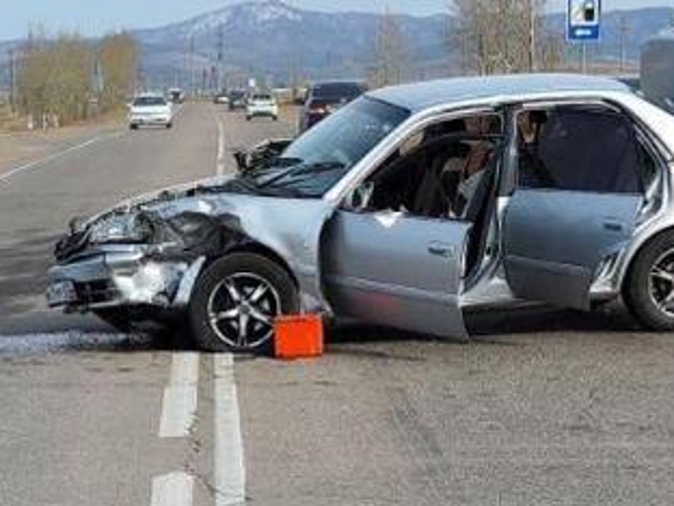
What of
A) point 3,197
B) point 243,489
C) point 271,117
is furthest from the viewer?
point 271,117

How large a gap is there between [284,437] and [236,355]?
2.02 metres

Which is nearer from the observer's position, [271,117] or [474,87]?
[474,87]

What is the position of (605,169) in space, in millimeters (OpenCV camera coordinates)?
(1631, -507, 9272)

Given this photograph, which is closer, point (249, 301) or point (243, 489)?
point (243, 489)

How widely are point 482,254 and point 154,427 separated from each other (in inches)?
103

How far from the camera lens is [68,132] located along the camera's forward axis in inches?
2490

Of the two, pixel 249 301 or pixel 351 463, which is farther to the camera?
pixel 249 301

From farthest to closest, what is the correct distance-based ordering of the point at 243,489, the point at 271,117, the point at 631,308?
the point at 271,117, the point at 631,308, the point at 243,489

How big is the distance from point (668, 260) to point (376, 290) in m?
1.90

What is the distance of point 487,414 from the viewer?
732 cm

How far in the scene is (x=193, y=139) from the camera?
4613 cm

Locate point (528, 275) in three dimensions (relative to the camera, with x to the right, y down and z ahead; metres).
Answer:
(1.12, 0.13, 8.93)

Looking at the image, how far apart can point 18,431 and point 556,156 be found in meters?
3.85

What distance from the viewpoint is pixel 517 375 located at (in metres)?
8.27

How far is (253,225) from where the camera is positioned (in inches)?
342

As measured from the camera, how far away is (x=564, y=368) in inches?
332

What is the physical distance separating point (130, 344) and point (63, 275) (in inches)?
25.4

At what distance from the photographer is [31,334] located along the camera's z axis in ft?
32.1

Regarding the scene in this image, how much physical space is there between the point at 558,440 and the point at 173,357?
2803 millimetres

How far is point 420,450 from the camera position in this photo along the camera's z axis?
6.59 m

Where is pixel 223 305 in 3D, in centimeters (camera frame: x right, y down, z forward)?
(-66, 31, 879)

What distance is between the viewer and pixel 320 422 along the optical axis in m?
7.15
